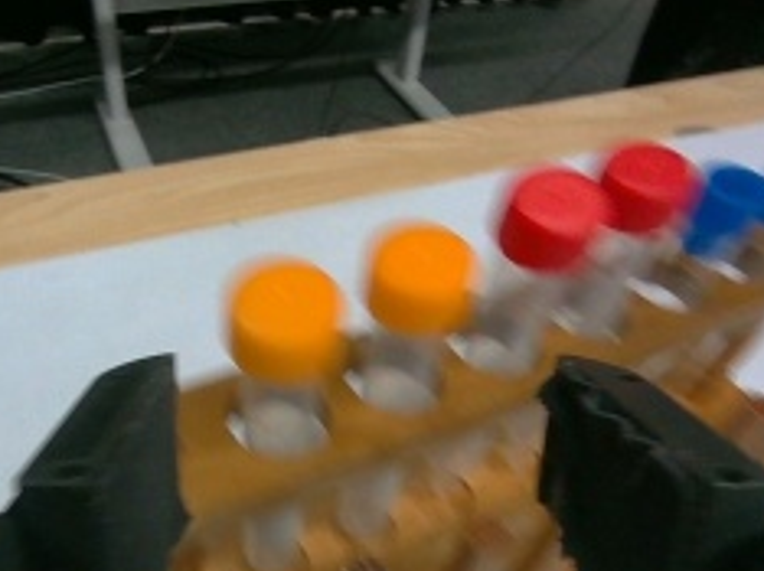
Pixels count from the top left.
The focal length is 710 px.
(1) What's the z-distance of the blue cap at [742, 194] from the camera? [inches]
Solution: 6.5 in
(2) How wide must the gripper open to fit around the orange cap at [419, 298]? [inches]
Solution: 0.8 in
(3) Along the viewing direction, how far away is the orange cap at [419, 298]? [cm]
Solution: 13.4 cm
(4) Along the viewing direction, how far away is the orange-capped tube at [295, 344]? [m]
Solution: 0.133 m
